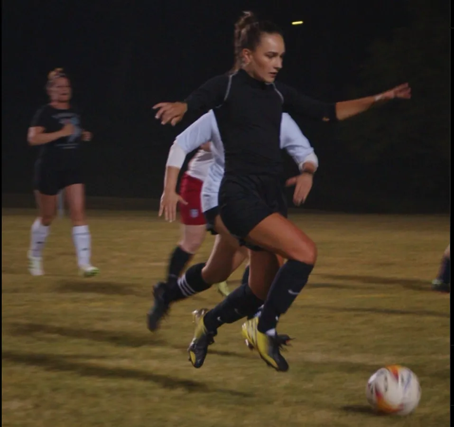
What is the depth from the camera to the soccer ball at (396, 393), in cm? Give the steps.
Edge pixels: (366, 390), (420, 390)
Actual size across the view ≈ 25.8 cm
Apparent size = 420 - 366 = 54 px
Focal length ≈ 1890 px
Depth = focal length · actual size / apparent size = 1890 · 25.8 / 54 = 903.0 cm
